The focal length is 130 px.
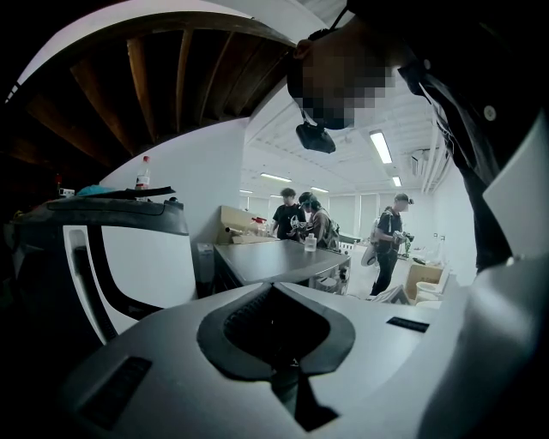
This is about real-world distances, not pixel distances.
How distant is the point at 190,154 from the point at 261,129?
3.679ft

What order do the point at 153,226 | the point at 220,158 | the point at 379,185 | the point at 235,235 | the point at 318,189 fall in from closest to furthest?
the point at 153,226 → the point at 235,235 → the point at 220,158 → the point at 379,185 → the point at 318,189

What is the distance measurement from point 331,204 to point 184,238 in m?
6.615

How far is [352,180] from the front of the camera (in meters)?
4.292

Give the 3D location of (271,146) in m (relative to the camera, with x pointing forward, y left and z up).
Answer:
(2.679, -0.006, 1.633)

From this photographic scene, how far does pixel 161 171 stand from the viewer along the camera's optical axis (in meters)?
1.120

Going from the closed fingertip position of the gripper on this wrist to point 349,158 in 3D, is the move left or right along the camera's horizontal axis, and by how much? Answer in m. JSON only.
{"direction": "right", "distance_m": 1.927}

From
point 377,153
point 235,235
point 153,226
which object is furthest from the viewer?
point 377,153

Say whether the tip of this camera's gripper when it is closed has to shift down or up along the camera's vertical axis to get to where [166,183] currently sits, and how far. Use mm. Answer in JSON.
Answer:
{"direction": "up", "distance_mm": 439}

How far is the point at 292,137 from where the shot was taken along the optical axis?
2325 mm

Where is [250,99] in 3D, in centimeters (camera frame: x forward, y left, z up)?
(131.4, 26.4, 156.1)

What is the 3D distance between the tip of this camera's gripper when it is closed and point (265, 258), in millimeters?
465

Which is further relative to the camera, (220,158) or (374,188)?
(374,188)

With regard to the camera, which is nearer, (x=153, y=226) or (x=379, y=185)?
(x=153, y=226)

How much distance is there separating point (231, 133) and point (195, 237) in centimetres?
147.6

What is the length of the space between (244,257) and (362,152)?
3241 mm

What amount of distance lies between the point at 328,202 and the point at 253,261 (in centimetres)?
640.8

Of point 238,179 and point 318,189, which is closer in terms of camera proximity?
point 238,179

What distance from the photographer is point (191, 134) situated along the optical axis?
1237 millimetres

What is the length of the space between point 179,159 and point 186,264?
141.2 cm

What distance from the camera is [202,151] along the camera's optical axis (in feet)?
4.499

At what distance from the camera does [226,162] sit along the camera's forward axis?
159.1 centimetres

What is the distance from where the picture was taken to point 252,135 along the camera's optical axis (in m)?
1.953

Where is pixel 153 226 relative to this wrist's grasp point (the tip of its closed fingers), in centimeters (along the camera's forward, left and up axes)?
(15.7, 31.6, 3.2)

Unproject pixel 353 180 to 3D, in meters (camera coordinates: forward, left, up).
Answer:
(4.240, -3.078, 1.429)

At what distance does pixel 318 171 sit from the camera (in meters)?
3.853

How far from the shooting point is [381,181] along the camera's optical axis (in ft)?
12.200
